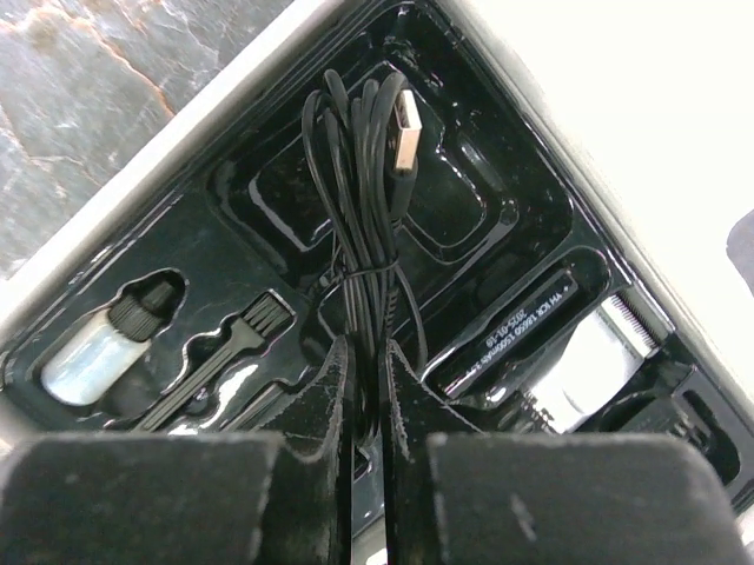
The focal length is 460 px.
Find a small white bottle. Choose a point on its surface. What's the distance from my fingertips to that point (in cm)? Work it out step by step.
Where the fingertips would meet: pixel (369, 348), depth ≈ 14.9 cm
Small white bottle: pixel (87, 365), depth ≈ 15.5 cm
Forward = object depth - fingertip depth = 15.5 - 14.9 = 0.6 cm
Right of the fingertips ≈ -9.6 cm
Down from the fingertips ≈ 0.7 cm
Total distance = √(forward² + right² + down²) = √(0.6² + (-9.6)² + 0.7²) = 9.6 cm
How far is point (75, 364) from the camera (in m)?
0.15
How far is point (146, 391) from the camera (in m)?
0.16
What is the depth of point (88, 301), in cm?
15.0
